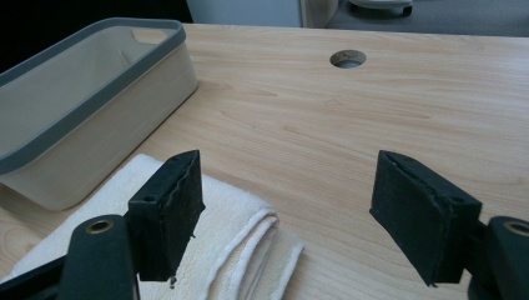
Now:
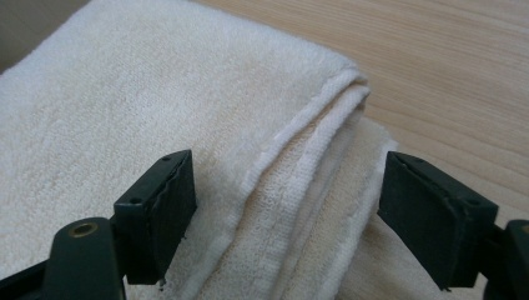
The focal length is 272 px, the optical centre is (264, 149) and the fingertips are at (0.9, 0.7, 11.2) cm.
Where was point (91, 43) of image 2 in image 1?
[116, 190]
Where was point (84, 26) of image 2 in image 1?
[116, 182]
